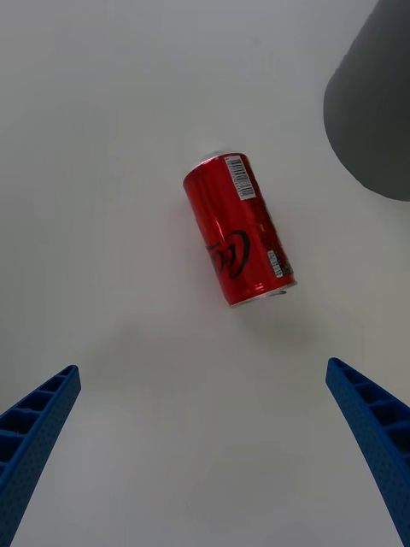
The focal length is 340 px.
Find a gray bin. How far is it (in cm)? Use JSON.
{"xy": [376, 119], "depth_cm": 25.1}
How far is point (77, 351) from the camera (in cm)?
23.9
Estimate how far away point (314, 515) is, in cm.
24.8
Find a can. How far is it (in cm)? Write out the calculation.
Pixel: (239, 228)
Opposite edges: (208, 158), (263, 296)
Size in the image = sqrt((263 - 208)^2 + (296 - 158)^2) = 149 px
Physical size: about 10.1 cm
Depth = focal length * physical size / size in the image = 340 * 10.1 / 149 = 23.0 cm
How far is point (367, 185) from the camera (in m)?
0.306
